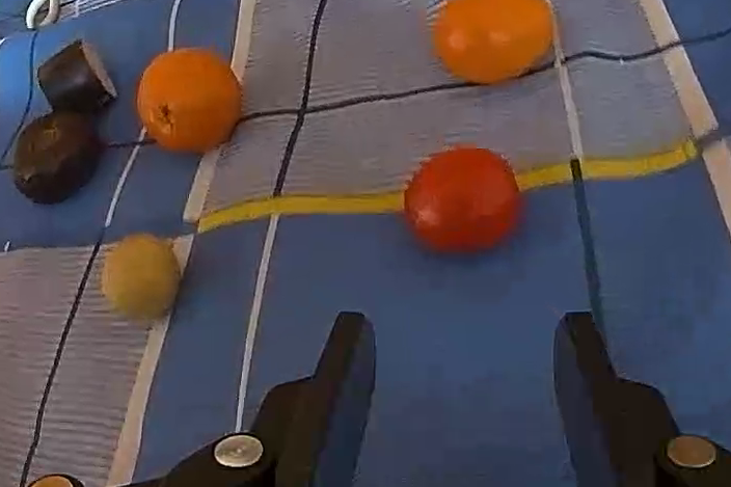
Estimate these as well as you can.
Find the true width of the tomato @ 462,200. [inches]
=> 1.2 in
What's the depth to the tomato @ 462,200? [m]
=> 0.161 m
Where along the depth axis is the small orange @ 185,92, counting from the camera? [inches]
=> 8.2 in
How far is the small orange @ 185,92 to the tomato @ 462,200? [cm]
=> 11.3 cm
